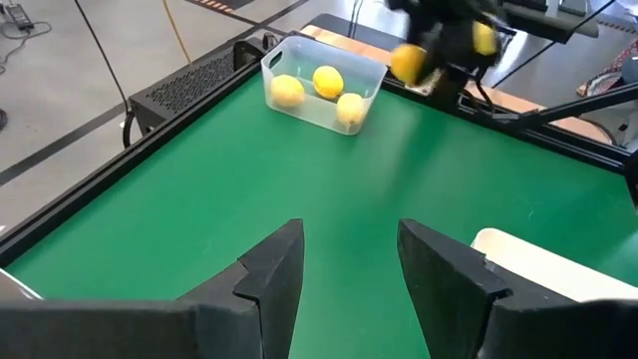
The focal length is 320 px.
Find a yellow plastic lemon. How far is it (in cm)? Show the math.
Location: (326, 76)
Edges: (313, 82), (343, 82)
Apparent size = 343 − 313 = 30 px
Physical size ≈ 5.6 cm
Depth = focal length × physical size / apparent size = 320 × 5.6 / 30 = 59.7 cm
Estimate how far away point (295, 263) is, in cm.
8.7
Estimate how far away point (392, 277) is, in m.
0.392
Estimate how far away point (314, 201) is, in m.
0.453
